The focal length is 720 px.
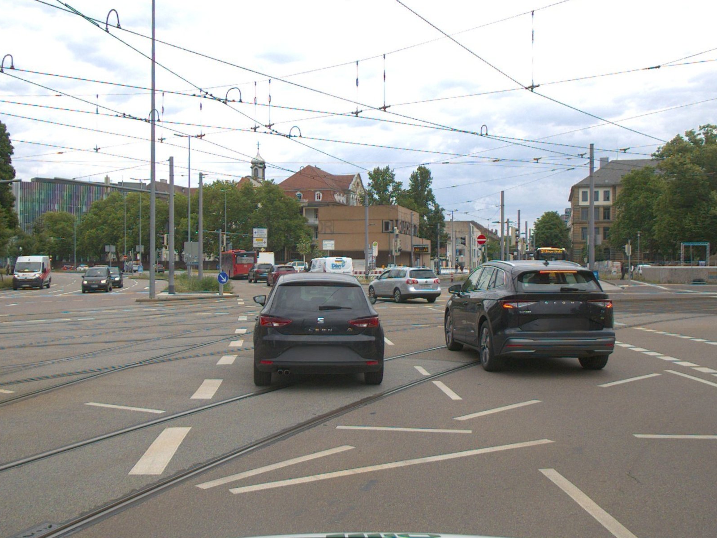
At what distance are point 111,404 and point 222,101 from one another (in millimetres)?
10753

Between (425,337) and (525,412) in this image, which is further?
(425,337)

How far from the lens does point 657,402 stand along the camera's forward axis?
8.18m

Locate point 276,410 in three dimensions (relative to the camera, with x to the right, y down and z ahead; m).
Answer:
(-0.88, 1.45, 7.78)

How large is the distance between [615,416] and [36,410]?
6125mm

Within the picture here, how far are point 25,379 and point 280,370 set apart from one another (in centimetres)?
362

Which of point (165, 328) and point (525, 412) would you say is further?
point (165, 328)

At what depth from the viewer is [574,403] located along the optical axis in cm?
818

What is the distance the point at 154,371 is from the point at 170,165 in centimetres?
3109

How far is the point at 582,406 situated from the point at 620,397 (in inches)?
30.6

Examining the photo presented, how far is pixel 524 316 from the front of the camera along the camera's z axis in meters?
9.84

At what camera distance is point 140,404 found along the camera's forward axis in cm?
822

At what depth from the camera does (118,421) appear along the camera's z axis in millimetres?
7280

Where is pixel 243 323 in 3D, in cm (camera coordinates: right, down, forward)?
(-313, 140, 1960)

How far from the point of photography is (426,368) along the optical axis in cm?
1108

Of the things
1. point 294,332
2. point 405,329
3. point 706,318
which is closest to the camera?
point 294,332

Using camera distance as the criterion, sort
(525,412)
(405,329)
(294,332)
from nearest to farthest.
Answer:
(525,412) < (294,332) < (405,329)

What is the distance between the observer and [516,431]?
678 cm

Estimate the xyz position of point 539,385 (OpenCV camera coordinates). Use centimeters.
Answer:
(233, 143, 937)

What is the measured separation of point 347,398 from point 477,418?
1835 mm

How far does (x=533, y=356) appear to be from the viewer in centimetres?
994

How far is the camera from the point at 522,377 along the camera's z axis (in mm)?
10016

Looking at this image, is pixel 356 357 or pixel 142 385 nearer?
pixel 356 357
